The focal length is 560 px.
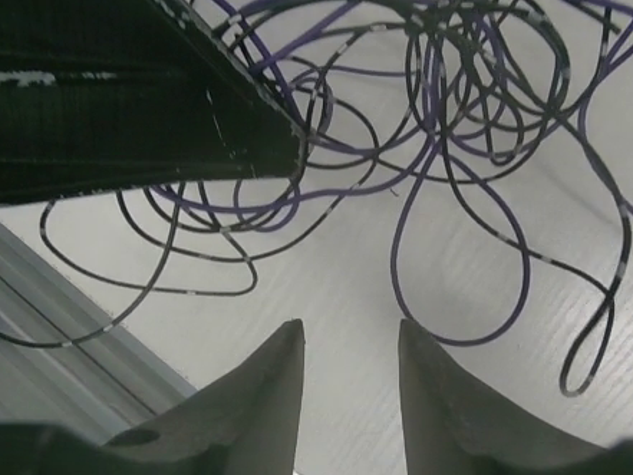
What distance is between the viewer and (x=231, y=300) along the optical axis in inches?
10.23

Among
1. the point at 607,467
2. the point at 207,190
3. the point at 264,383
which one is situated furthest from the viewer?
the point at 207,190

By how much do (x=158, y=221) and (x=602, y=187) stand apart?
0.20 m

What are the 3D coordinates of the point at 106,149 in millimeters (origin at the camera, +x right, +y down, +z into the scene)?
(-42, -18, 116)

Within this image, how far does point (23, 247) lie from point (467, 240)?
0.23 metres

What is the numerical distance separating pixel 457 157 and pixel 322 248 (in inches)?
2.73

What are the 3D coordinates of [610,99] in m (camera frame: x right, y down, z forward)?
(0.115, -0.054, 0.213)

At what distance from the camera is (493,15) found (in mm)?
228

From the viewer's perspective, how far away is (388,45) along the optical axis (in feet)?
0.79

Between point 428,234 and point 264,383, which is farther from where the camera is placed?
point 428,234

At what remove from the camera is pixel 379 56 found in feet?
0.80

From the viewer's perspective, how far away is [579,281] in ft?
0.70

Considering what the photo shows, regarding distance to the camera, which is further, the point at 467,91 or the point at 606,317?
the point at 467,91

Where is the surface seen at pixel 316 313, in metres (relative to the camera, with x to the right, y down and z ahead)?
(0.001, 0.033, 0.246)

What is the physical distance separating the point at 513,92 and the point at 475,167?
33mm

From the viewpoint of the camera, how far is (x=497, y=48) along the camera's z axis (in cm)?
22.7

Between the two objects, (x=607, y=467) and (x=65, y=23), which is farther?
(x=65, y=23)

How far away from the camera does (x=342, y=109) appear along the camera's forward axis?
0.811ft

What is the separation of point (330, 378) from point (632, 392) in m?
0.12

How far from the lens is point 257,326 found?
0.26 metres

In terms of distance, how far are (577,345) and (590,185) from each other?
63 millimetres

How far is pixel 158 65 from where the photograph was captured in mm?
120

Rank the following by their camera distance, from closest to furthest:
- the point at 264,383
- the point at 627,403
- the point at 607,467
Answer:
the point at 607,467, the point at 264,383, the point at 627,403
